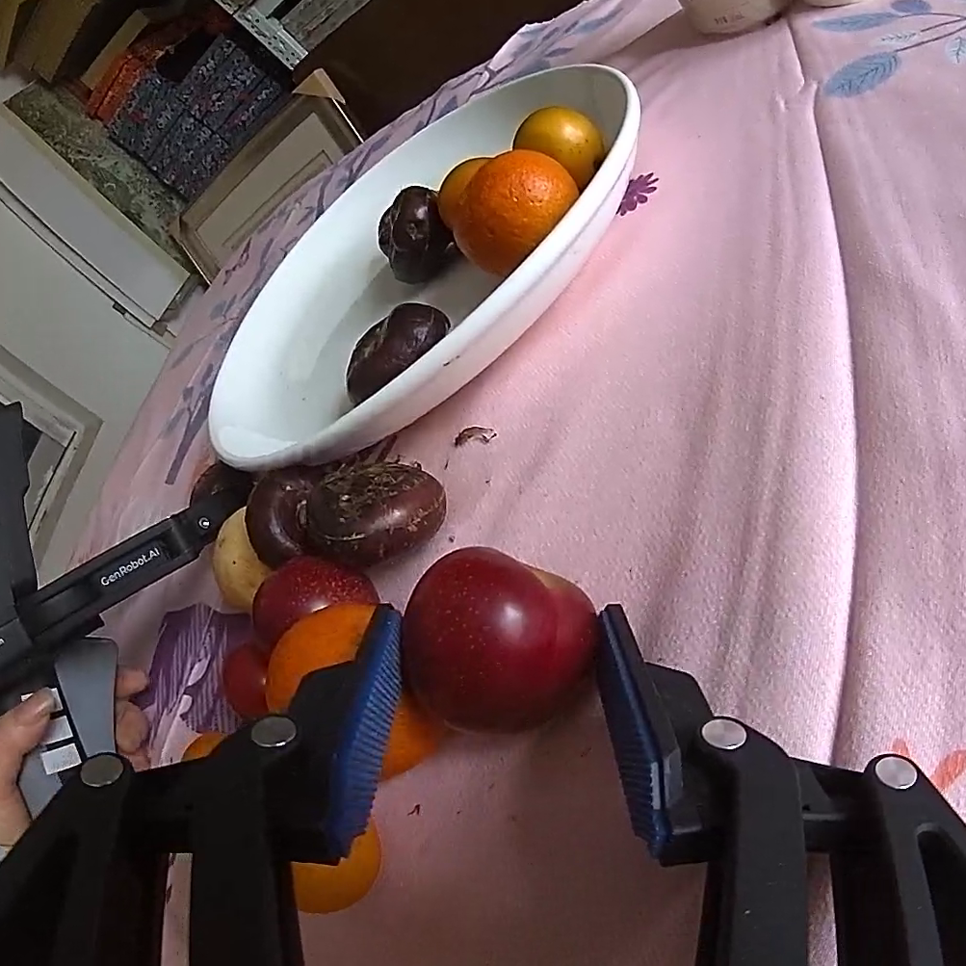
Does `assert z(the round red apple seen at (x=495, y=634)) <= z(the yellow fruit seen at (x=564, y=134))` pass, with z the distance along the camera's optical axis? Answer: yes
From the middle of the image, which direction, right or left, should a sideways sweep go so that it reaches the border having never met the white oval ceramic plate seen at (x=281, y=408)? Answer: right
